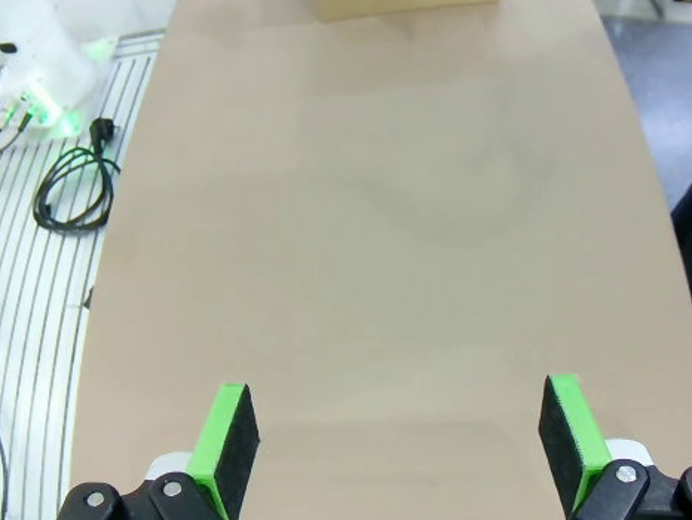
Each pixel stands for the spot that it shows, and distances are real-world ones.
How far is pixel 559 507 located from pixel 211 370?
32.2 cm

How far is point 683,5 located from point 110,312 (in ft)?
8.076

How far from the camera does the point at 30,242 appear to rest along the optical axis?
730 mm

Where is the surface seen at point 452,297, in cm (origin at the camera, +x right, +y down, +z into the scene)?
(9.4, 3.4, 47.7)

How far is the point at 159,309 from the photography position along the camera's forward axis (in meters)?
0.508

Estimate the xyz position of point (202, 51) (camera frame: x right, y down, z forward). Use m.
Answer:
(-0.194, -0.274, 0.666)

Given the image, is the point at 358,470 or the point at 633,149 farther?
the point at 633,149

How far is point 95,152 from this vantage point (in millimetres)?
759

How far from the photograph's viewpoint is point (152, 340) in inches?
19.46

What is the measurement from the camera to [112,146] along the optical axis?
787 millimetres

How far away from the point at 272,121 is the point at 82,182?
14.53 inches

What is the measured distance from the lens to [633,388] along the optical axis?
1.365 ft

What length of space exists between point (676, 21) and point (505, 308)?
82.54 inches

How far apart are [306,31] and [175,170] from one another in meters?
0.248

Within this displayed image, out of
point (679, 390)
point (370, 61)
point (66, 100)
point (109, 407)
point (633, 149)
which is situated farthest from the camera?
point (66, 100)

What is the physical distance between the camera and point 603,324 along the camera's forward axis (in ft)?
1.460

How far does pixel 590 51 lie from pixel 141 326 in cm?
60.2

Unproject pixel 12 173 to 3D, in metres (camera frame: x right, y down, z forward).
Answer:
(-0.576, -0.142, 0.801)

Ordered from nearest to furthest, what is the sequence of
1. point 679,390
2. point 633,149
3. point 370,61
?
point 679,390 → point 633,149 → point 370,61

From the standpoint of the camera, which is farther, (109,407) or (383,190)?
(383,190)

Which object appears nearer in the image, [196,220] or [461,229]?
[461,229]

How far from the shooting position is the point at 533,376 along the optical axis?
435 millimetres

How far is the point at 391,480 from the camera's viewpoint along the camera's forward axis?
41.5 cm
